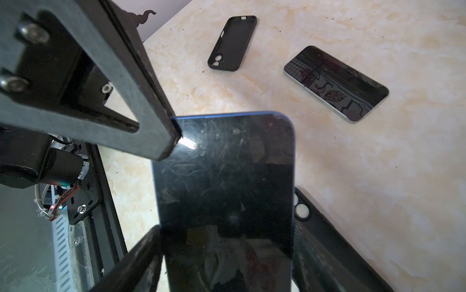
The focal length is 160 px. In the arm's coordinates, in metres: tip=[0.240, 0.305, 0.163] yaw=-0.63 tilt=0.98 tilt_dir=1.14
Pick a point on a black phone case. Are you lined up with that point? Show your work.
Black phone case: at (230, 47)
Spot straight below the gripper: (224, 232)
Offset right in the picture ≈ -0.023 m (measured in the arm's xy plane; from this camera angle, the point appears right of the landing spot)
Offset up in the picture ≈ 0.344 m
Picture right, in the arm's axes = (cos(yaw), sin(yaw)) = (cos(-0.63), sin(-0.63)) = (0.808, -0.589)
Picture up, in the arm's axes = (-sin(yaw), cos(yaw)) = (0.589, 0.808)
Move = offset right × picture right + offset up × picture up = -0.023 × (0.808, -0.589) + 0.344 × (0.589, 0.808) = (0.184, 0.291) m
New position = tip + move = (0.240, 0.305) + (0.184, 0.291) = (0.424, 0.596) m
Length of the move = √(0.184² + 0.291²) = 0.344 m
Lined up (within 0.02 m)? 0.344 ≥ 0.02, so no
